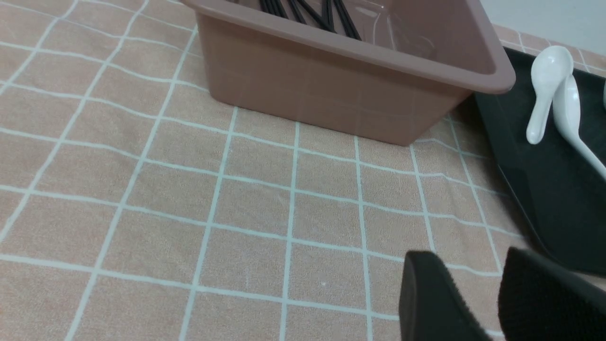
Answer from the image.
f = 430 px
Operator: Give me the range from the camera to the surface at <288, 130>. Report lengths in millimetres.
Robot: 318 millimetres
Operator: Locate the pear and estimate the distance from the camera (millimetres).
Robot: I can't tell, because I don't see any pear.
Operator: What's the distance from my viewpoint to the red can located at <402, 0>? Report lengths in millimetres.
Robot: I can't spot any red can.
